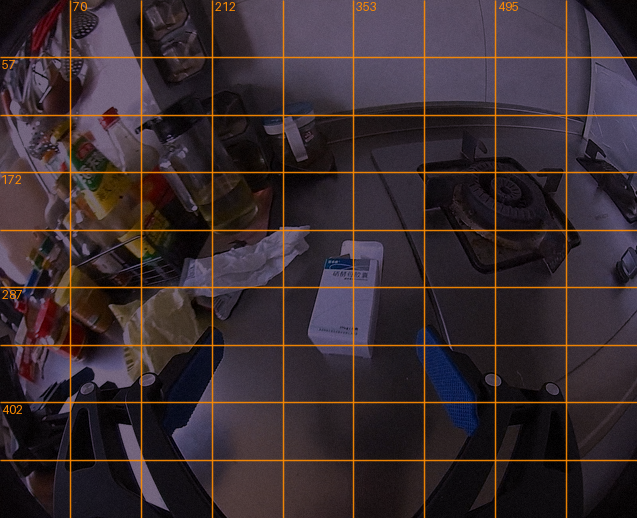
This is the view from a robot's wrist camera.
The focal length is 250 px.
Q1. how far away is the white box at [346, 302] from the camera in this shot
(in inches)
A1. 7.0 in

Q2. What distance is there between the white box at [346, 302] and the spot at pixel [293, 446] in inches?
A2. 5.1 in

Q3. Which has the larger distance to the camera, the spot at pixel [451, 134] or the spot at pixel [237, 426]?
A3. the spot at pixel [451, 134]

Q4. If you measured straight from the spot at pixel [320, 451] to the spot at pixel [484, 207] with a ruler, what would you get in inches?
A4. 11.3 in

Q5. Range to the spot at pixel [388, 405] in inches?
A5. 6.5 in

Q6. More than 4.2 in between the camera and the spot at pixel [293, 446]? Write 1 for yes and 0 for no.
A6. 1

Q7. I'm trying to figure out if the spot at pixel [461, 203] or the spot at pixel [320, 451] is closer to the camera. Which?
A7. the spot at pixel [320, 451]

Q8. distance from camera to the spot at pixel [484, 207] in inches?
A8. 8.8 in

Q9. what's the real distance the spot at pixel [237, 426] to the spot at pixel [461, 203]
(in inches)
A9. 13.2 in

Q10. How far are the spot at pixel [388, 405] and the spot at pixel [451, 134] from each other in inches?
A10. 18.6 in

